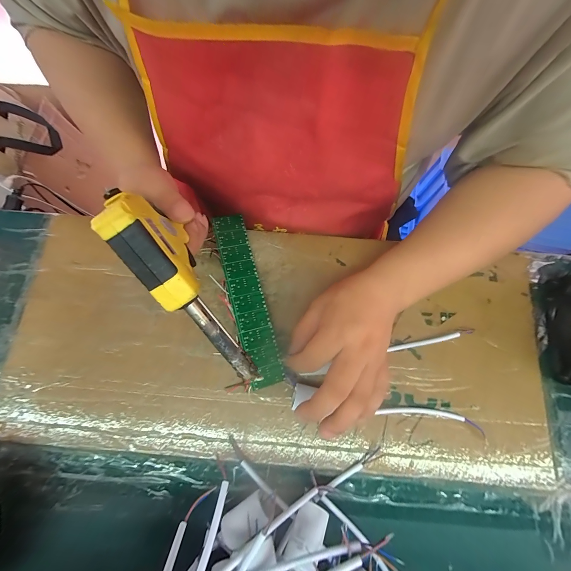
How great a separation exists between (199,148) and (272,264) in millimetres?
147

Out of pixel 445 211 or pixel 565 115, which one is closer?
pixel 565 115

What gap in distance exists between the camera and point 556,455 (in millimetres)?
274

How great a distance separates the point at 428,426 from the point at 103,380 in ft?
1.163

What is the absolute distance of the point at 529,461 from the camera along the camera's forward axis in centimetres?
26.3

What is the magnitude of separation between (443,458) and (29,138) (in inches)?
43.62

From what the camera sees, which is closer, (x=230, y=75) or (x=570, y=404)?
(x=230, y=75)

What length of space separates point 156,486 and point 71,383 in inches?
5.60

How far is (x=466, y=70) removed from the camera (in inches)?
6.94

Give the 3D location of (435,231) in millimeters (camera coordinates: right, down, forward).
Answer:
(163, -59, 279)

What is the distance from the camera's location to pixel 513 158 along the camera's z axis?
0.240 meters

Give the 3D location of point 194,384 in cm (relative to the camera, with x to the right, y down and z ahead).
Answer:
(-10.2, 11.0, 28.5)

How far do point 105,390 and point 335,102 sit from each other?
0.353 metres

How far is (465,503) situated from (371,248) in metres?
0.286

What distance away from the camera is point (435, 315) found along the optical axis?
12.04 inches

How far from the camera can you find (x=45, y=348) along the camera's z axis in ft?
0.935

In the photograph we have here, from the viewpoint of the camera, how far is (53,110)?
721 mm

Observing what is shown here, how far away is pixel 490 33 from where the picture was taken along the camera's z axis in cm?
15.8

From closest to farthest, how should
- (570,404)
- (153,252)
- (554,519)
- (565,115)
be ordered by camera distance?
(153,252), (565,115), (554,519), (570,404)

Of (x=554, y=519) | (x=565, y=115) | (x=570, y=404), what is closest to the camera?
(x=565, y=115)

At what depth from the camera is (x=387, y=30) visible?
0.528ft

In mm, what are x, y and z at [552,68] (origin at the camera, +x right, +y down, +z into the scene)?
(181, -147, 174)
